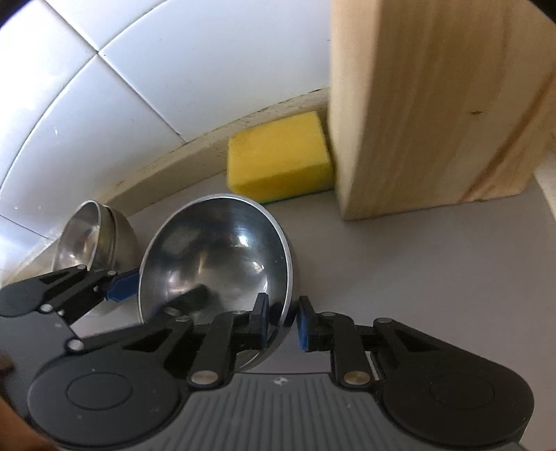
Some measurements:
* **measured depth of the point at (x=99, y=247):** 17.1 centimetres
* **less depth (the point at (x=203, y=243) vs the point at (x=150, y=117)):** the point at (x=203, y=243)
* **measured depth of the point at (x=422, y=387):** 4.9 centimetres
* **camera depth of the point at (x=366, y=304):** 17.9 centimetres
